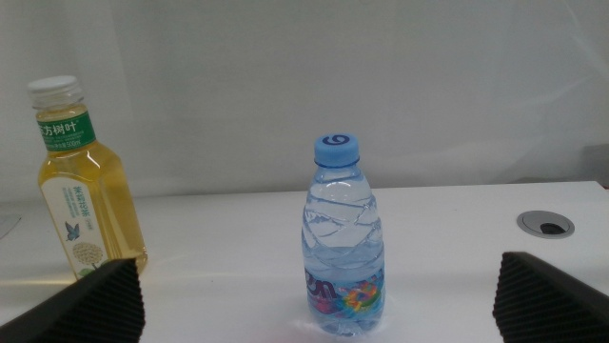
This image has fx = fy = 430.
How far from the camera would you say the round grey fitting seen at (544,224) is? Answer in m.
0.476 m
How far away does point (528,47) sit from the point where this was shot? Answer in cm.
52.5 cm
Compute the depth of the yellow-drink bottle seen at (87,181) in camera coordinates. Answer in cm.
37.7 cm
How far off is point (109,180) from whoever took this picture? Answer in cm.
39.5 cm
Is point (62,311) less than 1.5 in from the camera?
No
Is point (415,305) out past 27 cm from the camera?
Yes
